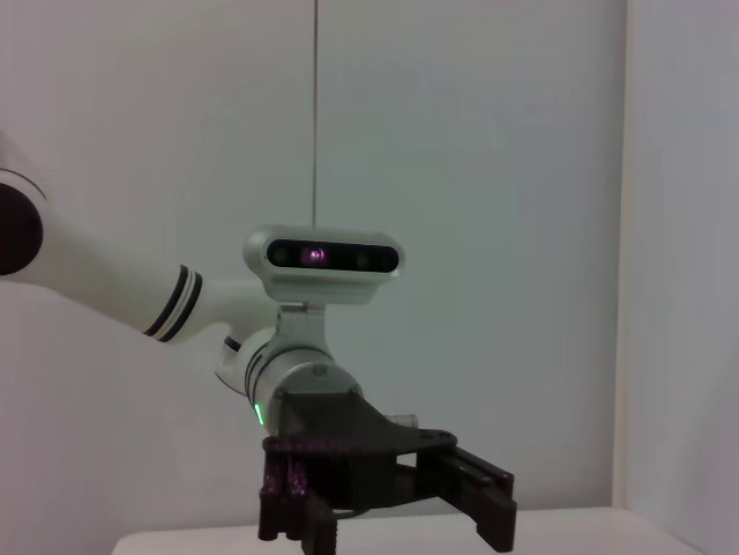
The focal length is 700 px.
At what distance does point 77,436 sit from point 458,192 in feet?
1.56

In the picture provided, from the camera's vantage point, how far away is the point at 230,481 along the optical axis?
0.75 metres

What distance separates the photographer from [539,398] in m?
0.83

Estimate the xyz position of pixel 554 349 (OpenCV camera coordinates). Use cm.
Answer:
(20.9, 8.3, 82.7)

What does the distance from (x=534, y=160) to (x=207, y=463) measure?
0.49m

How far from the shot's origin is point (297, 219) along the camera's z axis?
2.457 ft

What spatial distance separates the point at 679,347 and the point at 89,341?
0.61 meters

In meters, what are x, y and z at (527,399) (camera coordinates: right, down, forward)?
(0.176, 0.141, 0.825)

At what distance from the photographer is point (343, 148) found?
29.48 inches

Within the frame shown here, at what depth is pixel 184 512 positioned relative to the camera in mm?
746

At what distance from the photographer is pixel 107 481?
2.378ft

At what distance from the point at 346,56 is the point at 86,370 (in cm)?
42.0

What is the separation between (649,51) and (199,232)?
1.741ft

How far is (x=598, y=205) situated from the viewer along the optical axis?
2.707 ft

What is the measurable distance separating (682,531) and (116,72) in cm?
73.8

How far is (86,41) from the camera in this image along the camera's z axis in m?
0.69

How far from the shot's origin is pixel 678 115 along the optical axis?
2.436 ft

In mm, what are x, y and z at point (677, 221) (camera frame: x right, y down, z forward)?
(316, -61, 744)
